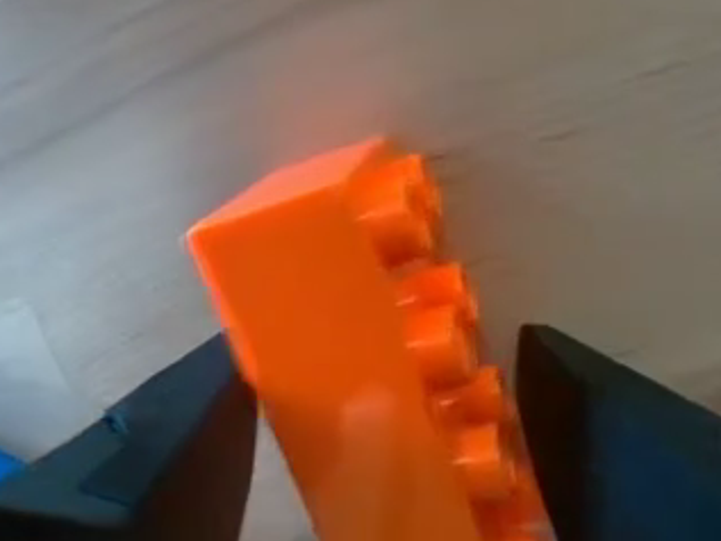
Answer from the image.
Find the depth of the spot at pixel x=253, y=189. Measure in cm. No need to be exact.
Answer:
About 10 cm.
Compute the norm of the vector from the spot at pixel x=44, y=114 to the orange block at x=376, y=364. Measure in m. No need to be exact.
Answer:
Best guess: 0.07 m.
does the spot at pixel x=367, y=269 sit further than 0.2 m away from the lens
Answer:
nope
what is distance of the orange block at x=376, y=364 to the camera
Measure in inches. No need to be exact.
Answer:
Maybe 3 in.
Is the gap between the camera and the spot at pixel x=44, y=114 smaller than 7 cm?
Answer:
nope
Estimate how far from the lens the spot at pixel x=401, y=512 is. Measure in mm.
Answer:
Roughly 87 mm.
